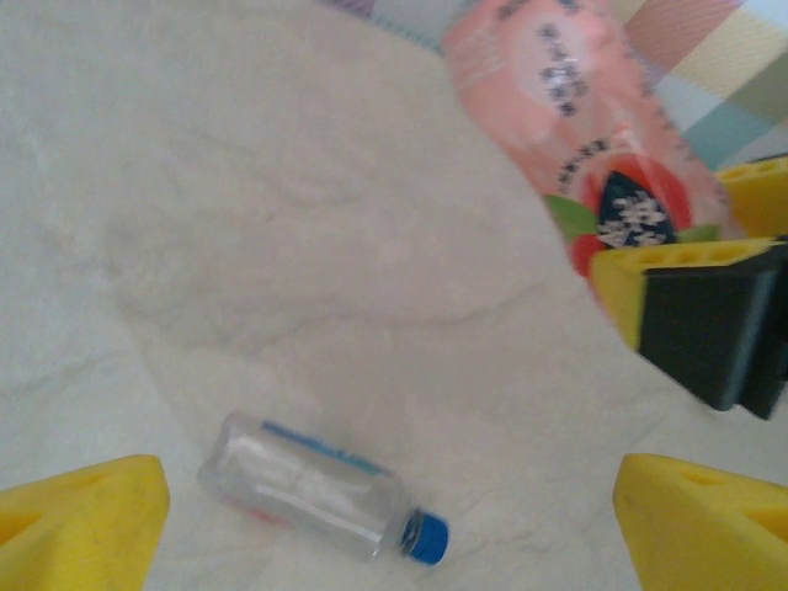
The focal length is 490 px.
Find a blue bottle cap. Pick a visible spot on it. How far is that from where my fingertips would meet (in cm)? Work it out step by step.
Where the fingertips would meet: at (391, 480), depth: about 9.3 cm
Blue bottle cap: at (427, 530), depth: about 31.1 cm
Ahead = object depth - fingertip depth = 31.1 - 9.3 = 21.8 cm
Right of the fingertips: about 2.6 cm
Down from the fingertips: about 11.6 cm
Total distance = sqrt(ahead^2 + right^2 + down^2) = sqrt(21.8^2 + 2.6^2 + 11.6^2) = 24.8 cm
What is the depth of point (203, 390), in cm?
33.4
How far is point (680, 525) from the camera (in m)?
0.07
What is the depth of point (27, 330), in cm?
31.1
